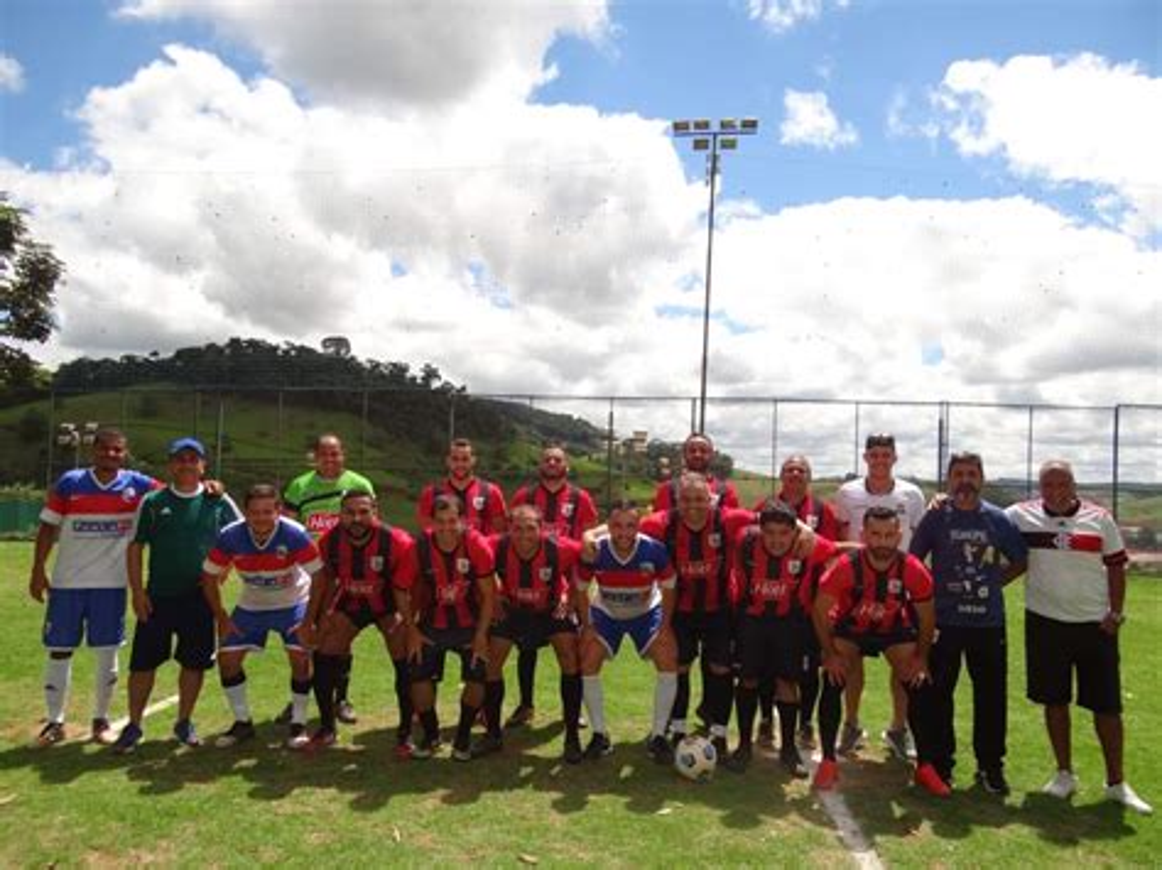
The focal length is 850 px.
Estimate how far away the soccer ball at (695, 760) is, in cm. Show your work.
Edge pixels: (695, 735), (695, 780)
Physical span ≈ 29.1 cm
Span in the image = 780 - 735 = 45 px
Depth = focal length · physical span / span in the image = 850 · 29.1 / 45 = 549.7 cm
